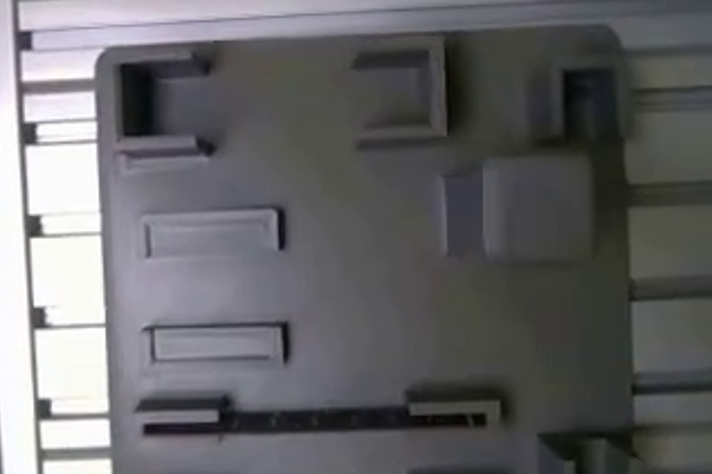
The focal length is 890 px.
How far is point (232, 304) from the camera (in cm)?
36.8
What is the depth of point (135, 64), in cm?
33.9
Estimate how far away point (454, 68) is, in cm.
36.4
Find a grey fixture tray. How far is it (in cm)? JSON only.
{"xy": [367, 250], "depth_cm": 36.6}
